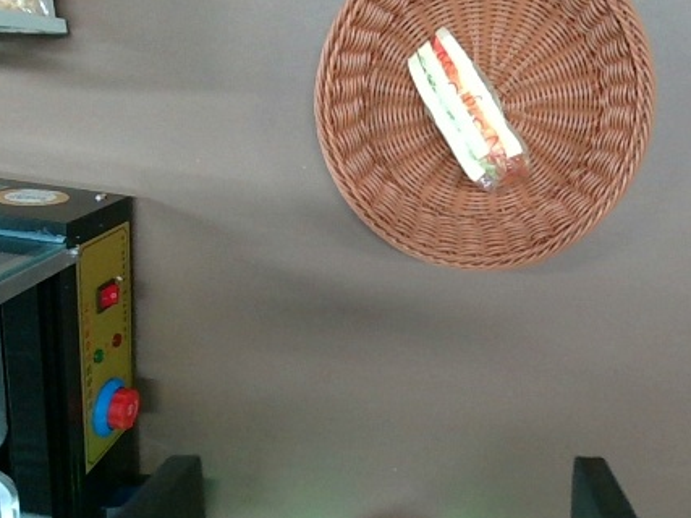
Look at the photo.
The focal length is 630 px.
[request] If the gripper moves 700 mm in the direction it points, is it still short of the sandwich @ (x=463, y=109), or not?
[reply] No.
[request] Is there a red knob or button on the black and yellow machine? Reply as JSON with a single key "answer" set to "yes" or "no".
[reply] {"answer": "yes"}
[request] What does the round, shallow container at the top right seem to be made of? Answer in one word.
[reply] Wicker
[request] Am I to the right of the sandwich @ (x=463, y=109), meaning I should slide left?
[reply] No.
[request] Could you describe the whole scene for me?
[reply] A round woven basket holding a wrapped white sandwich-like item sits on a plain grey surface. On the left is a black machine with a yellow panel carrying a red switch, small red and green spots, and a red knob with a blue ring. Dark gripper parts poke in along the bottom edge.
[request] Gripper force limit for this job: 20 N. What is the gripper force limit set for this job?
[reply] 20 N
[request] Please report the up or down distance, in the wrist camera image, between the gripper's pointing line and the sandwich @ (x=463, y=109). (in mm)
[reply] Up: 119 mm.
